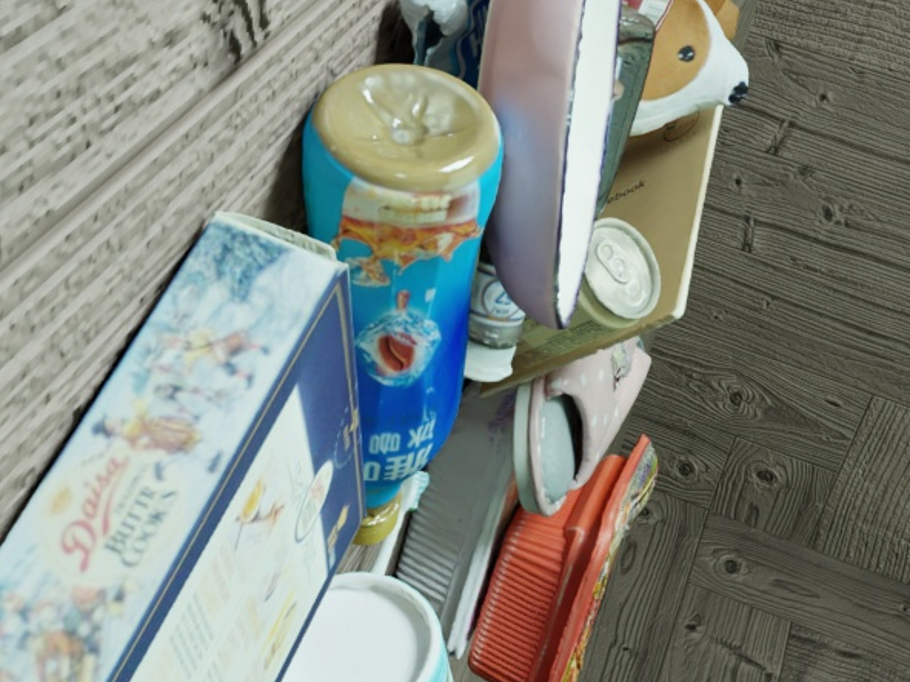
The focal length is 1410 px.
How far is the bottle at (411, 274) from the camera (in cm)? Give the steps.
Edges: (378, 65), (378, 544)
True size ≈ 17.6 cm
Apparent size = 544 - 65 = 479 px
Depth = focal length × true size / apparent size = 1410 × 17.6 / 479 = 51.8 cm
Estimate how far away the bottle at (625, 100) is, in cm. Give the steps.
Edges: (656, 31), (468, 369)
True size ≈ 18.8 cm
Apparent size = √((656 - 468)² + (369 - 31)²) = 387 px
Depth = focal length × true size / apparent size = 1410 × 18.8 / 387 = 68.5 cm
